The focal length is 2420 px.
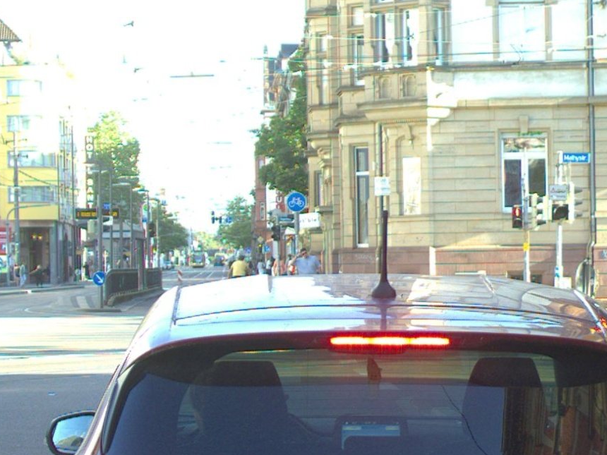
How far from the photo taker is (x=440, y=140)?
63.7 meters

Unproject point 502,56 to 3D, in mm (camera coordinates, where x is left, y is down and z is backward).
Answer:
(-5200, -4448, -63388)

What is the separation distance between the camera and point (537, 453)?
4.96 metres

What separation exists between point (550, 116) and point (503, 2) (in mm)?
3218

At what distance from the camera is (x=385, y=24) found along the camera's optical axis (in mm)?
64388

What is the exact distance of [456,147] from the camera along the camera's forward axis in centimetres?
6351

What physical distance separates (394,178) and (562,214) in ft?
28.9

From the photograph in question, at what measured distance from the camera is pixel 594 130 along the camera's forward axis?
6313cm

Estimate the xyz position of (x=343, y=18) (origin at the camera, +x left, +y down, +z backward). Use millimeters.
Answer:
(-1303, -6753, -78864)

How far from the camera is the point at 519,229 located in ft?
208

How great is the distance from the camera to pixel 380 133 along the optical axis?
7011 cm

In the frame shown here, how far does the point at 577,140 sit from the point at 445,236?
4.27 meters

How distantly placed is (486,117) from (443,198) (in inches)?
94.3

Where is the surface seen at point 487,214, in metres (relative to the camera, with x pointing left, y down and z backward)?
(-4.82, -0.35, -63.38)

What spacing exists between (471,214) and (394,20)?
5.57 m

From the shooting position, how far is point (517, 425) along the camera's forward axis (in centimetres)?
490

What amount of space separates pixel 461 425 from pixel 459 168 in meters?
58.8

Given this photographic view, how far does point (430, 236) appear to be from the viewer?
2518 inches
